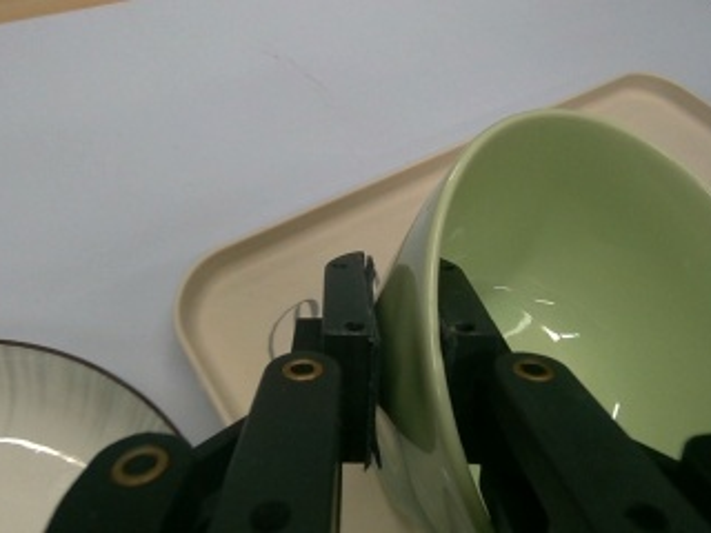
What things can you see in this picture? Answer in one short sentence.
A green bowl, a beige tray, a pale dish with a dark rim, and a black gripper over a white surface.
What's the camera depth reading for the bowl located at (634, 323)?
Around 13.7 cm.
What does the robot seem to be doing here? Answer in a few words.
Gripping a bowl by its rim, over a tray.
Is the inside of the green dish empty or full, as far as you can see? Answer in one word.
Empty
